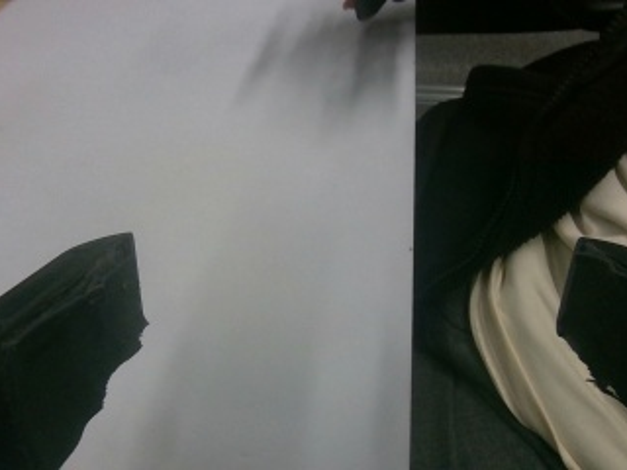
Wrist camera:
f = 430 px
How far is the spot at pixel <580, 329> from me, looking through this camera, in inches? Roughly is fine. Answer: It's about 3 in away.
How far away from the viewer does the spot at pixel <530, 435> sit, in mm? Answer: It's roughly 222 mm from the lens.
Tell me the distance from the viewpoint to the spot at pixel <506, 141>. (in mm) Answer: 289 mm, roughly.
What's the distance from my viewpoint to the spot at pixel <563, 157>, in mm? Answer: About 243 mm.
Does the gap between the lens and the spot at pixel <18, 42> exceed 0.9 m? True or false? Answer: False
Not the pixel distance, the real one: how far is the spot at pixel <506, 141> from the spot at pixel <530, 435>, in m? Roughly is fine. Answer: That's roughly 0.18 m.
